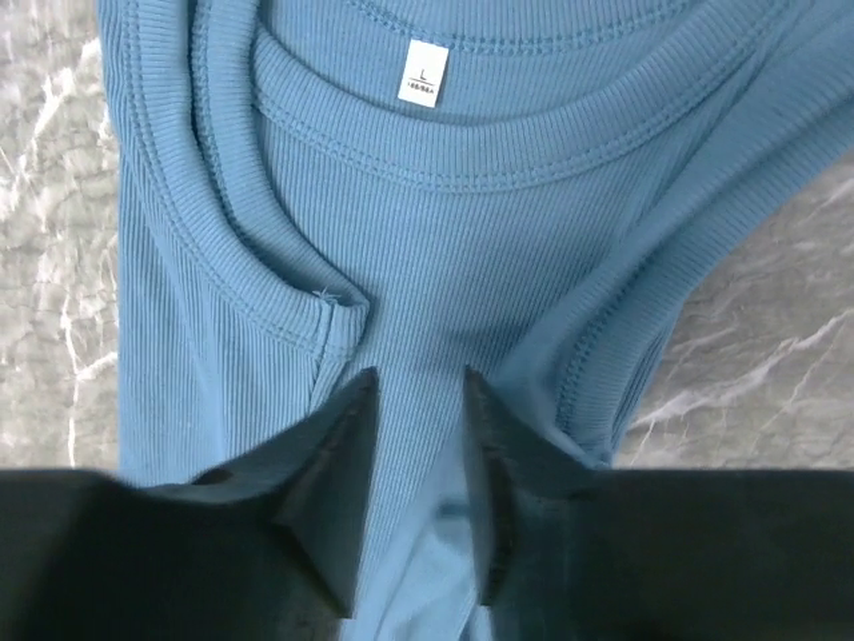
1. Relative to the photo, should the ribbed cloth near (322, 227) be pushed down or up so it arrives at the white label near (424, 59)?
up
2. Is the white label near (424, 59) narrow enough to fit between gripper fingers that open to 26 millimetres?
yes
